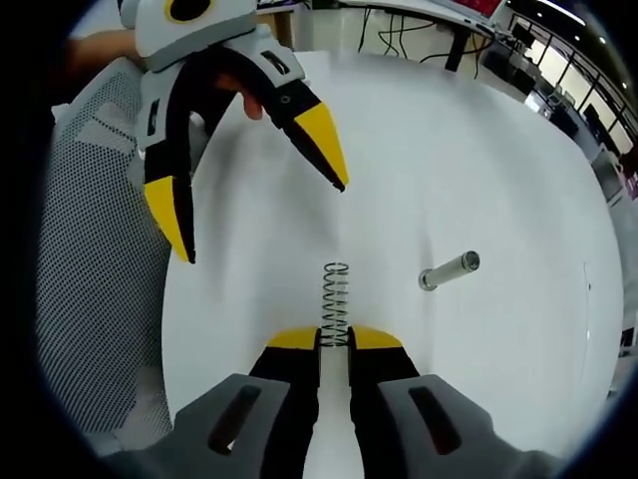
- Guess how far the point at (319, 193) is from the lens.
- around 6.9 inches
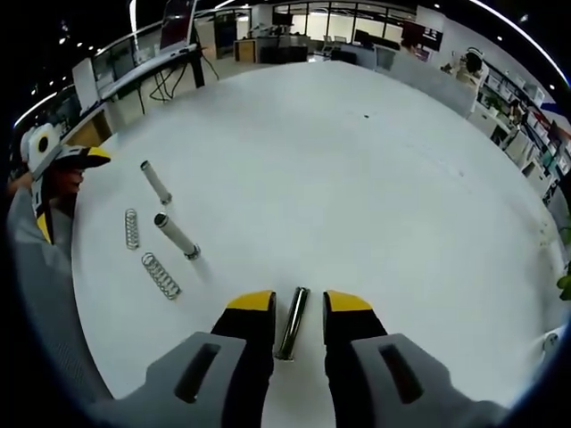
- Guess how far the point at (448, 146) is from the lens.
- around 11.9 inches
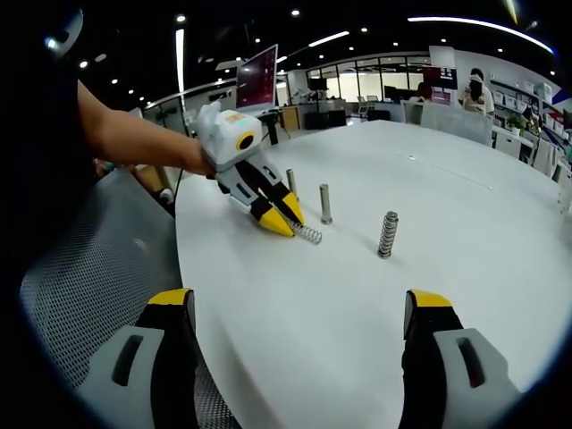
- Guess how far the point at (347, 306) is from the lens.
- around 6.3 inches
